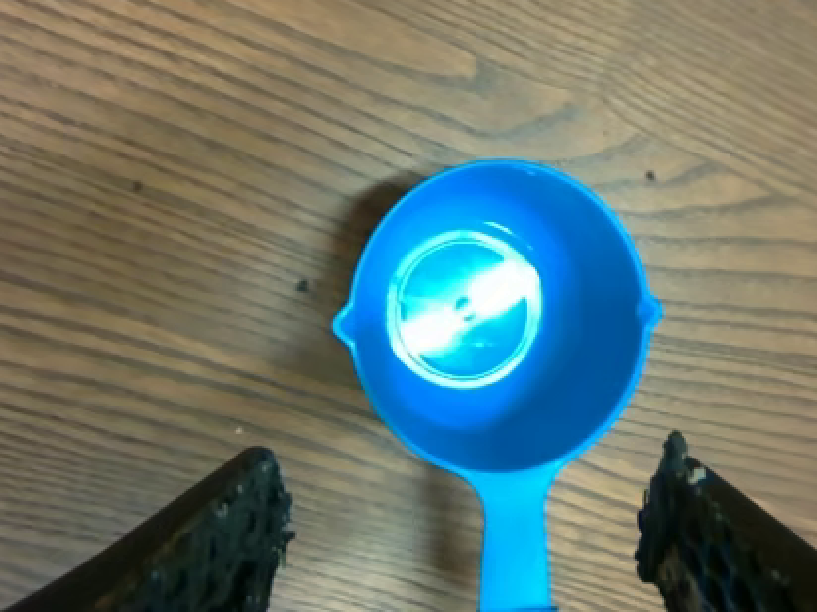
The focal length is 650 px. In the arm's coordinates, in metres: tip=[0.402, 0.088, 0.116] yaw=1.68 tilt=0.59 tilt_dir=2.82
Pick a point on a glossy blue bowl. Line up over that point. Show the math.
Glossy blue bowl: at (496, 321)
Going straight down, the gripper lands at: (392, 401)
Error right in the image ≈ 0.039 m
Error up in the image ≈ 0.021 m
Image right, in the arm's axes = (cos(yaw), sin(yaw)) = (cos(1.68), sin(1.68)) = (-0.109, 0.994)
Image up, in the arm's axes = (-sin(yaw), cos(yaw)) = (-0.994, -0.109)
Move = error right * image right + error up * image up = 0.039 * (-0.109, 0.994) + 0.021 * (-0.994, -0.109) = (-0.025, 0.036) m
Goal = tip + move = (0.402, 0.088) + (-0.025, 0.036) = (0.377, 0.124) m
Length of the move = sqrt((-0.025)^2 + 0.036^2) = 0.044 m
Lined up before moving (within 0.02 m)? 0.044 >= 0.02, so no
